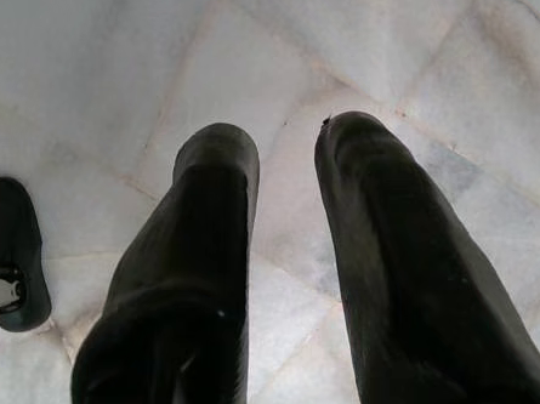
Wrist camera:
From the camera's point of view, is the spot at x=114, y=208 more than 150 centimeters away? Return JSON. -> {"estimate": false}
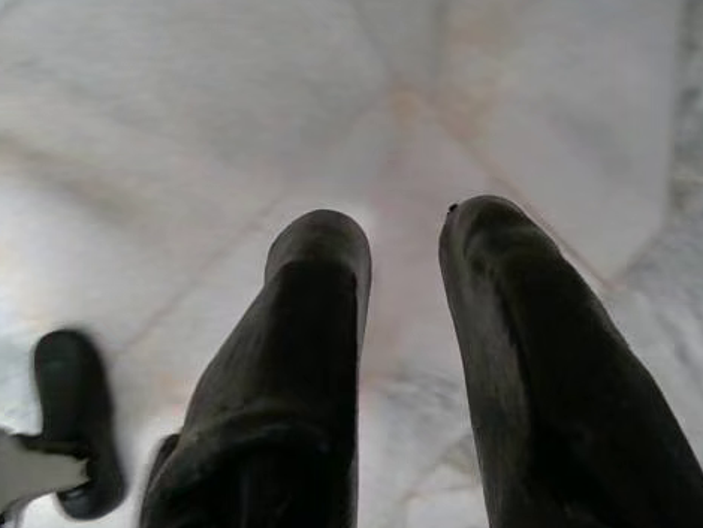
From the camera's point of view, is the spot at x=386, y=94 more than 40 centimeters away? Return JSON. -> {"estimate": true}
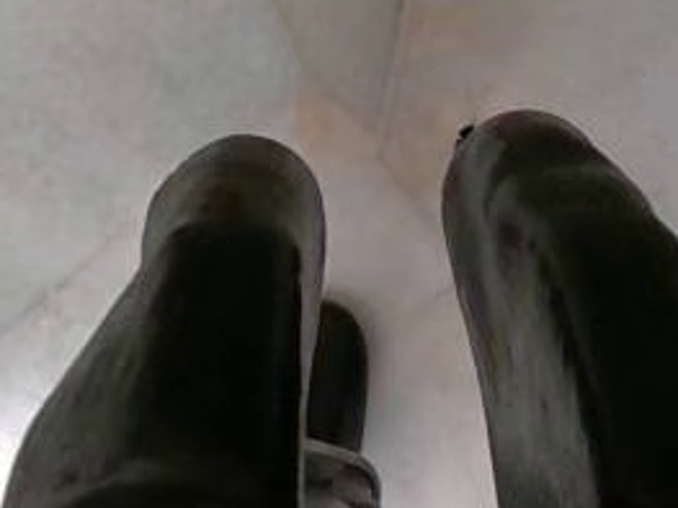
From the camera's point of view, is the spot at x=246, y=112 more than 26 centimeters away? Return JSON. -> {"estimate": true}
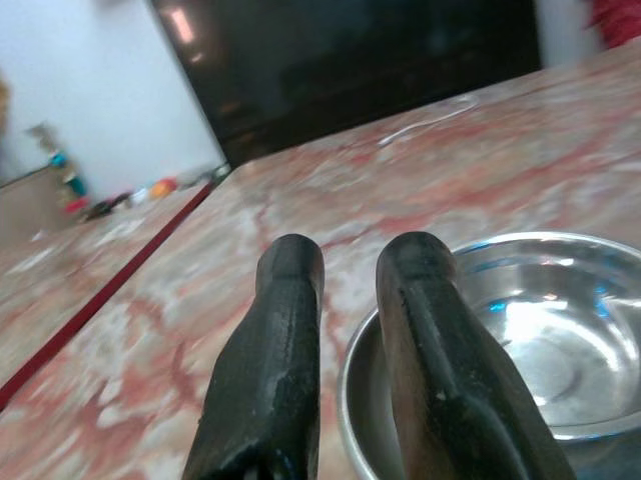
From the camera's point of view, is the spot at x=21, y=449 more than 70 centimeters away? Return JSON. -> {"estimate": false}
